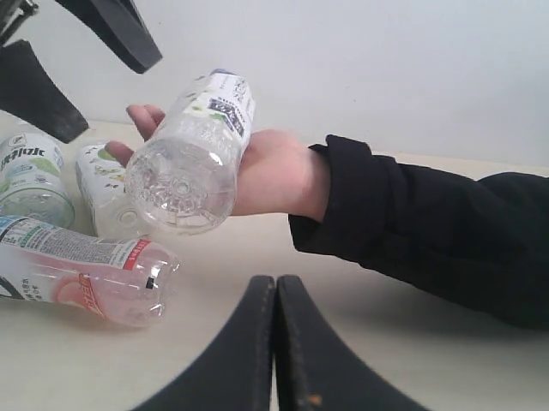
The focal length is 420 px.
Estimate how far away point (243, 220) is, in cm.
47.0
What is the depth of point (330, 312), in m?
0.365
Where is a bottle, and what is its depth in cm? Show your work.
Location: (113, 278)
Opposite edges: (78, 306), (90, 237)
Apparent size = sqrt((90 - 78)^2 + (306 - 237)^2) = 70 px
Actual size: about 4.9 cm
Distance = focal length * actual size / apparent size = 420 * 4.9 / 70 = 29.4 cm
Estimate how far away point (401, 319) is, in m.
0.363
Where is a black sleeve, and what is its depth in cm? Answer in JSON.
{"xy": [466, 240], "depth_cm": 28.7}
